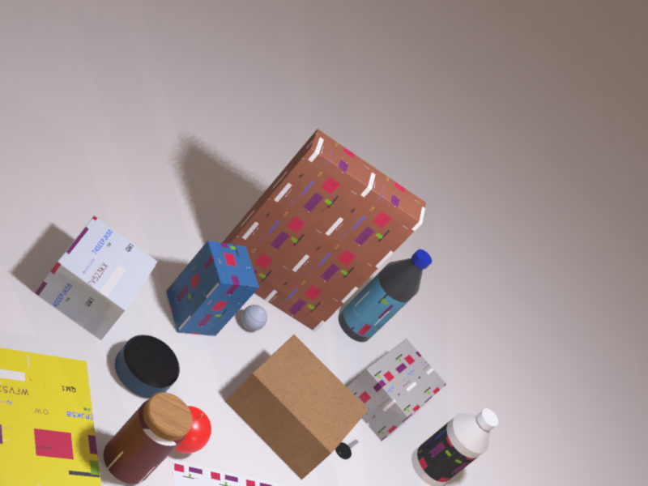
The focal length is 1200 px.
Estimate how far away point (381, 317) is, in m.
1.908
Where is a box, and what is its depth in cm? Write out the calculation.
Pixel: (211, 288)
Edge pixels: (177, 327), (247, 248)
Apparent size = √((247 - 177)² + (327 - 248)²) = 106 px
Actual size ≈ 15.2 cm
Depth = focal length · actual size / apparent size = 1200 · 15.2 / 106 = 172.1 cm
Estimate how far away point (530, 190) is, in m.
2.601
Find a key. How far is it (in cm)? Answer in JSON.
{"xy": [345, 449], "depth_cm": 177.2}
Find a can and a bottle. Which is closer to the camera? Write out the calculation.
Can: pixel (147, 365), depth ≈ 160.8 cm
Bottle: pixel (454, 447), depth ≈ 178.0 cm
Depths: 160.8 < 178.0
Closer: can
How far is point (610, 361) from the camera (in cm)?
235.4
